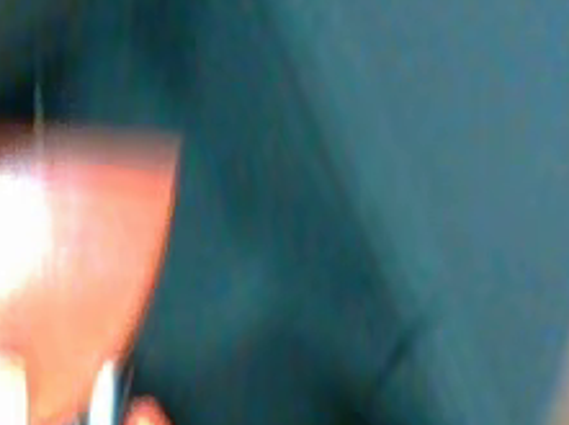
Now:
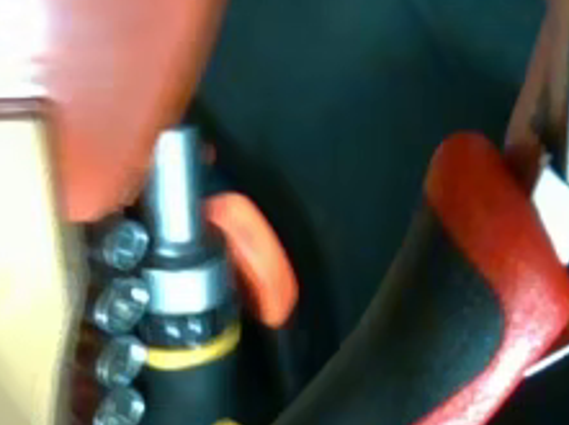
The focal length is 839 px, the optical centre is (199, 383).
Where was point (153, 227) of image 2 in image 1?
out of view
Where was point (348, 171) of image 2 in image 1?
[229, 401]
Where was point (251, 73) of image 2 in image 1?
[166, 334]
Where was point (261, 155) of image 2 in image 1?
[168, 387]
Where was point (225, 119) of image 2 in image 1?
[146, 362]
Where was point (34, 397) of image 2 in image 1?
out of view
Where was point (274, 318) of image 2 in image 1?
out of view
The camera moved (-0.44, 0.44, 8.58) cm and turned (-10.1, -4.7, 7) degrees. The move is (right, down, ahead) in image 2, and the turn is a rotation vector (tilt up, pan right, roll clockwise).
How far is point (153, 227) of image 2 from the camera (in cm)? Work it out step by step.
Match in image 1: out of view, so can't triangulate
Depth by eye ≈ 15.8 cm
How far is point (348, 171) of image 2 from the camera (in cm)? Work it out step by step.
Match in image 1: (229, 401)
Lens distortion: small
Corrected for the turn = (229, 401) rotated by (10.1, 4.7, -7) degrees = (292, 244)
Disparity in y = 244 - 171 = 73 px
Pixels from centre = 244 - 383 = -139 px
Depth = (focal length × move down - pixels from centre × move ahead) / disparity = (839 × 0.44 - (-139) × 8.58) / 73 = (369.16 - (-1192.62)) / 73 = 1561.78 / 73 = 21.4 cm
